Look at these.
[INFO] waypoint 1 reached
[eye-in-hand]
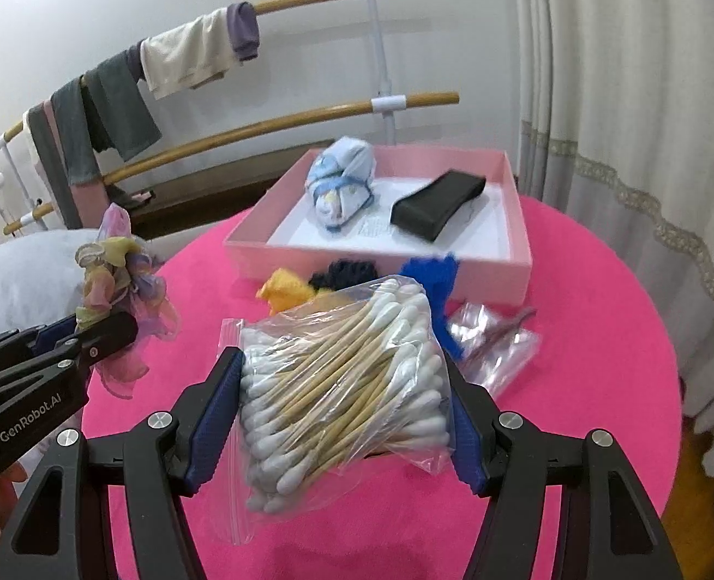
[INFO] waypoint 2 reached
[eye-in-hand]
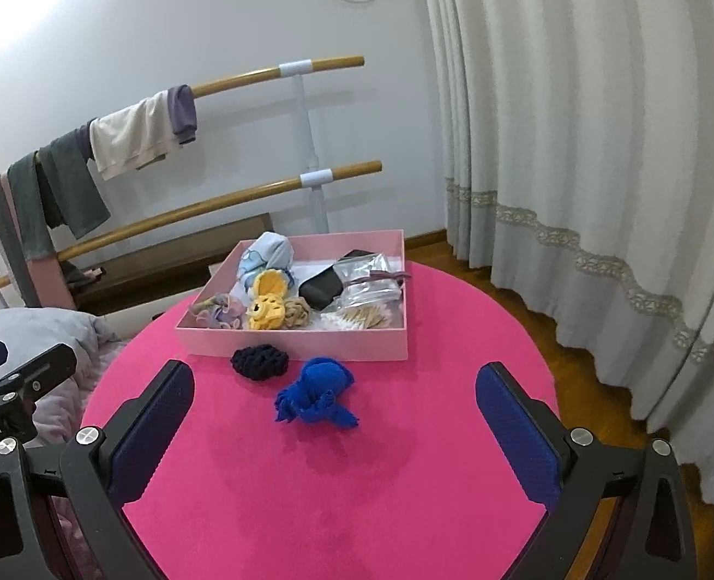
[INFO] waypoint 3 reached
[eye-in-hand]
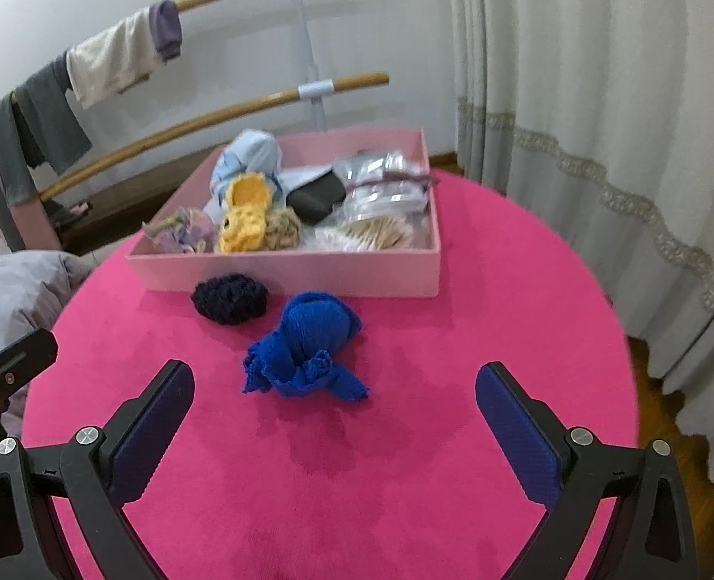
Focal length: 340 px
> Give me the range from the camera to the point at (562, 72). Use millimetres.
780
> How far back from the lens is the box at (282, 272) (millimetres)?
251
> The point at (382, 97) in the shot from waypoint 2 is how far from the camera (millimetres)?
1487
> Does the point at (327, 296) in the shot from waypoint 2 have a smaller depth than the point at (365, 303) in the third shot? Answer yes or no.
no
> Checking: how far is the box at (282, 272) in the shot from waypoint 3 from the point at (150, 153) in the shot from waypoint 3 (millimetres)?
1468
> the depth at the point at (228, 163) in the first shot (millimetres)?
1434
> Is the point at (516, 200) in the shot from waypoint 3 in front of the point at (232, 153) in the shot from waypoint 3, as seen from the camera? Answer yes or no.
no
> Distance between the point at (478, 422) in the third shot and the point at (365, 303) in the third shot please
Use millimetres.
123
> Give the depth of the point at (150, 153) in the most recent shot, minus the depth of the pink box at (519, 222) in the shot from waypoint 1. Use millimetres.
966
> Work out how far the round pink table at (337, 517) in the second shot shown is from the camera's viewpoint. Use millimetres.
226
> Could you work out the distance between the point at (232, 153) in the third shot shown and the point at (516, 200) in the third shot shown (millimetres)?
1295
